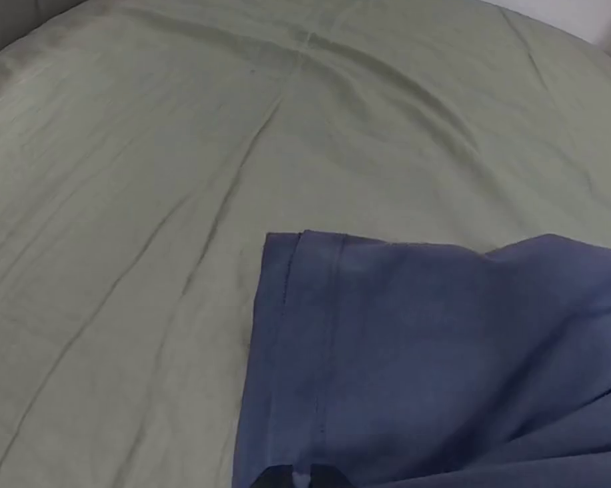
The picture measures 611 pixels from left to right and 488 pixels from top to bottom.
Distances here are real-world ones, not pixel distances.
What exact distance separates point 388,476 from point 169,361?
0.093 m

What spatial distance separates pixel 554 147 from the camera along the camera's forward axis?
28.3 centimetres

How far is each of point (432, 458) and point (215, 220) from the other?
0.147 m

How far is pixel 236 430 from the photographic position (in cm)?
12.1

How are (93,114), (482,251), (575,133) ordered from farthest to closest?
(575,133) → (93,114) → (482,251)

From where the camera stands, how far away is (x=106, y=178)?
0.212 meters

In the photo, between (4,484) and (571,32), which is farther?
(571,32)

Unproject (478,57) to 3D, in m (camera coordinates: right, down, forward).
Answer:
(0.213, -0.241, 0.415)

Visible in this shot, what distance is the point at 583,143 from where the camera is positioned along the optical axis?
0.302 meters

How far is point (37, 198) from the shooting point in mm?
201

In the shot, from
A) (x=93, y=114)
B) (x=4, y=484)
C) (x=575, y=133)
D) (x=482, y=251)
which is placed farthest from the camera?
(x=575, y=133)

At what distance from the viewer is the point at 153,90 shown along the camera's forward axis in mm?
290

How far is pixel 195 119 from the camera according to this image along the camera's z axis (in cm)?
25.7

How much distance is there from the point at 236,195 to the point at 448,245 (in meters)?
0.112

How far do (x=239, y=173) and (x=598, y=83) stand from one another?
647 millimetres

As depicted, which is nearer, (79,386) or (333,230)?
(79,386)

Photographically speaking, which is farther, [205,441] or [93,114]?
[93,114]

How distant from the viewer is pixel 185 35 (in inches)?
15.30

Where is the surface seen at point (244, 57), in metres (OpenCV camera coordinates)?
(-0.057, -0.180, 0.337)

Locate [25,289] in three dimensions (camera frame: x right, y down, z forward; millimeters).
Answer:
(-140, 17, 156)

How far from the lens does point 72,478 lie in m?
0.102

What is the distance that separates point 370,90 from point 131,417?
0.288 metres

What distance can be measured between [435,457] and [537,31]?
0.930 meters
